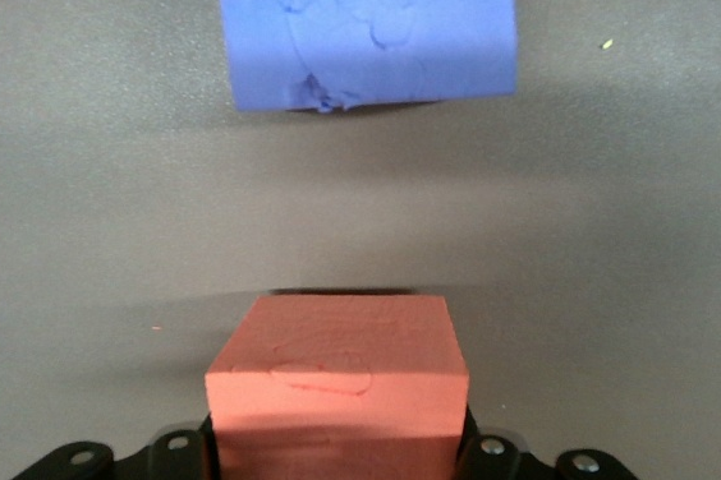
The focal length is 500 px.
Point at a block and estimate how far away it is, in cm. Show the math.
Position in the image: (339, 391)
Edges: (211, 412), (464, 412)
Size in pixels = 464 - 211 = 253 px
Physical size ≈ 6.0 cm
Distance from the camera = focal length · physical size / size in pixels = 500 · 6.0 / 253 = 11.9 cm
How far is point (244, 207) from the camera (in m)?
0.170
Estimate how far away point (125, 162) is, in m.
0.164
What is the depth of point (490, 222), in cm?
17.5
